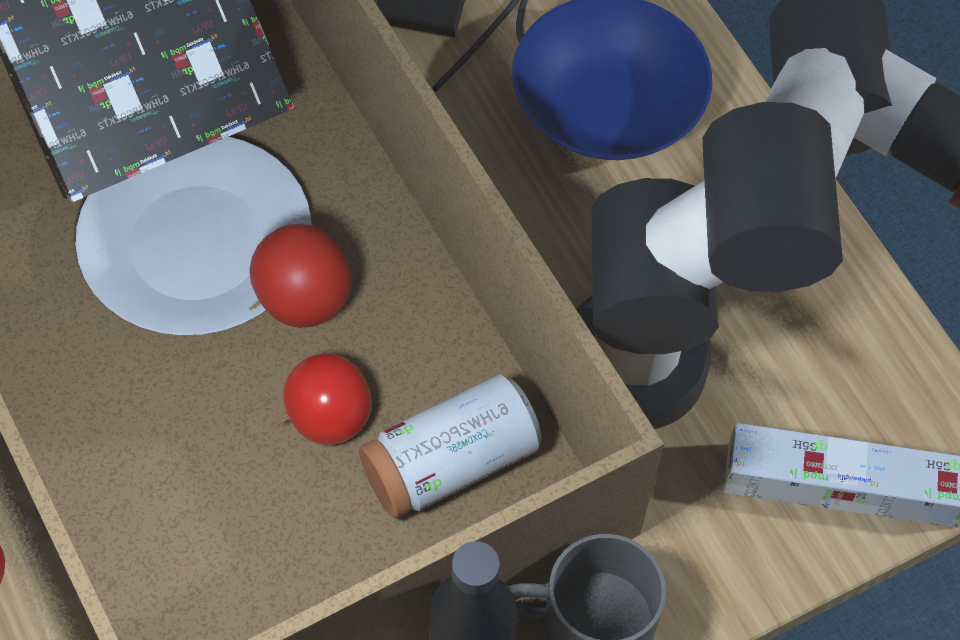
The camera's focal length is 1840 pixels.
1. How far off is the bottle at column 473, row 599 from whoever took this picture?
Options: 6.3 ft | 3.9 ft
3.9 ft
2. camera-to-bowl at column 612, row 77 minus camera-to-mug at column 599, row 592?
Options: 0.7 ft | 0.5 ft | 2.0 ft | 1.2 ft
0.7 ft
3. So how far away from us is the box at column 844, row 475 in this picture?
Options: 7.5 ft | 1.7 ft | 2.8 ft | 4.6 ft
4.6 ft
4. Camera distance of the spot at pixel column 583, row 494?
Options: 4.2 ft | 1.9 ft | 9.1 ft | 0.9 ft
4.2 ft
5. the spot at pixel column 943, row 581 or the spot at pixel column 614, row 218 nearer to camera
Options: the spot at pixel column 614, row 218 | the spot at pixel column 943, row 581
the spot at pixel column 614, row 218
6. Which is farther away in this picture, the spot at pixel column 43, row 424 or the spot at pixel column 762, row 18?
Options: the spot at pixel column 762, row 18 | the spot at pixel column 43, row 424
the spot at pixel column 762, row 18
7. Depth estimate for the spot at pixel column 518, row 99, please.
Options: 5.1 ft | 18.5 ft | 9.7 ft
5.1 ft
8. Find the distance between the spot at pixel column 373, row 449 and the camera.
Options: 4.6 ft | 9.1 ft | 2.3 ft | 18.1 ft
4.6 ft
